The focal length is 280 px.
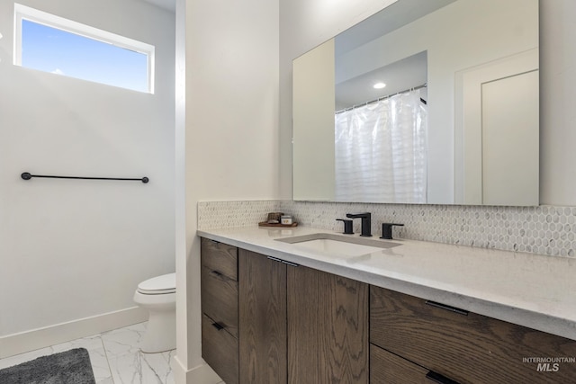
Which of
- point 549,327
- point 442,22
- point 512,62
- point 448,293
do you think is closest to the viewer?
point 549,327

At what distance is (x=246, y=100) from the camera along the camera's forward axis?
177 cm

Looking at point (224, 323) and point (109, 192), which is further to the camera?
point (109, 192)

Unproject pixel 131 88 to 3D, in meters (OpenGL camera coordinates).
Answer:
(-1.34, 0.89, -2.43)

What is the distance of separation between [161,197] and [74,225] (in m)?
0.65

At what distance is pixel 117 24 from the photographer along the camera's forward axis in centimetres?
233

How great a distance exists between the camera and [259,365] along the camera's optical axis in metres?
1.11

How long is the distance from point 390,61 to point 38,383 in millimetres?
2509

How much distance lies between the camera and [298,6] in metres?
1.80

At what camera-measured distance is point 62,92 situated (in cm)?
207

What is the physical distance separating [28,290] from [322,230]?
2.08 metres

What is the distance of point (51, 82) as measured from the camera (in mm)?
2033

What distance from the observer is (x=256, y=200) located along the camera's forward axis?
1807 mm

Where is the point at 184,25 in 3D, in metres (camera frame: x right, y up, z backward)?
(-0.56, 0.90, -1.53)

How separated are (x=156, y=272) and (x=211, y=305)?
128 cm

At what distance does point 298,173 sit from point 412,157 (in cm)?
72

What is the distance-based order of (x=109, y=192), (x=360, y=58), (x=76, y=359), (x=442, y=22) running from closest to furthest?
(x=442, y=22) → (x=360, y=58) → (x=76, y=359) → (x=109, y=192)

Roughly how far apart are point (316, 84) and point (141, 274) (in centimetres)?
208

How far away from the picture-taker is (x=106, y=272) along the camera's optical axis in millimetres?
2244

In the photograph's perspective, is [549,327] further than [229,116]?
No

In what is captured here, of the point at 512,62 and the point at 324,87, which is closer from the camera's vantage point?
the point at 512,62

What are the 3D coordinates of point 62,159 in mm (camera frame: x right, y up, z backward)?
(-1657, 238, -2076)

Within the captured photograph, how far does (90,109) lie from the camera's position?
7.18 feet
